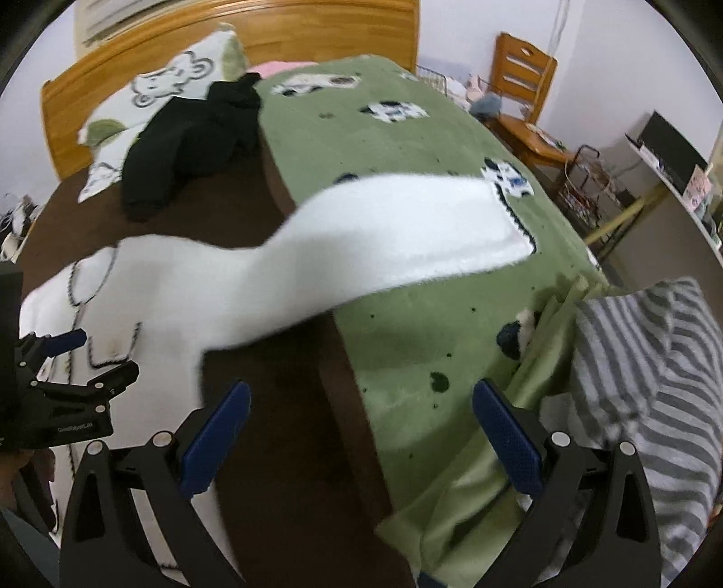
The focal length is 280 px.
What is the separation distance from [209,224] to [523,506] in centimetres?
51.5

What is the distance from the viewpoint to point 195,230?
1.290ft

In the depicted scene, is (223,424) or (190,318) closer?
(223,424)

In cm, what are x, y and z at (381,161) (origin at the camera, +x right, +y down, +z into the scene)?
(2.5, -16.8, 30.4)

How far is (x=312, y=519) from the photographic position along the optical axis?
0.201 meters

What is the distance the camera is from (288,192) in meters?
0.359

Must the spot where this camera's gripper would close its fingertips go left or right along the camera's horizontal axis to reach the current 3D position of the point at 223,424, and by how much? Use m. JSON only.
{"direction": "left", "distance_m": 0.049}

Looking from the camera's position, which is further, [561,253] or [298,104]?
[298,104]

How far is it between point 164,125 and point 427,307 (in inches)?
30.03

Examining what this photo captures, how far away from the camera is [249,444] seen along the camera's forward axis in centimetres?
23.5

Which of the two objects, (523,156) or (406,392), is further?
(523,156)

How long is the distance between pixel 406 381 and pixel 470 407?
0.175ft

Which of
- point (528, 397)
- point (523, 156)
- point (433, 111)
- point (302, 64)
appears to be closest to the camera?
point (528, 397)

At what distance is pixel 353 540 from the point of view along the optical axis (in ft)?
0.625

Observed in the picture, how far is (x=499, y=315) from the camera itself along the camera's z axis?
0.217 metres

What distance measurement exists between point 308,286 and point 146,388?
227mm

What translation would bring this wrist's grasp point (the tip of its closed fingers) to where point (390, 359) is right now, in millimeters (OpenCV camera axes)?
(22, 8, 82)

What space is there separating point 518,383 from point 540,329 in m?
0.067

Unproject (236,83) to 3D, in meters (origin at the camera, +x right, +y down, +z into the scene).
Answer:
(-0.293, -0.511, 0.456)

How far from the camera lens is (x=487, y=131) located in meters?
0.403

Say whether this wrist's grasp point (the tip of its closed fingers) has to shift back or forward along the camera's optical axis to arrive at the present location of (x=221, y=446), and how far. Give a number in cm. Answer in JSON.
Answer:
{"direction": "back", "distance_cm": 5.2}

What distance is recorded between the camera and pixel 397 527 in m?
0.136

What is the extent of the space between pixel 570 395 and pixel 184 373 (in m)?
0.353

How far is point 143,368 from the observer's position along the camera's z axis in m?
0.248

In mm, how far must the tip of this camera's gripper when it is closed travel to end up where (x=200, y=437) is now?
80

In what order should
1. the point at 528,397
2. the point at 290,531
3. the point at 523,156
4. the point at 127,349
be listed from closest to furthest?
the point at 528,397
the point at 290,531
the point at 127,349
the point at 523,156

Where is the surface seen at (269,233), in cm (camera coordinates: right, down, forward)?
(-13.7, -10.3, 39.6)
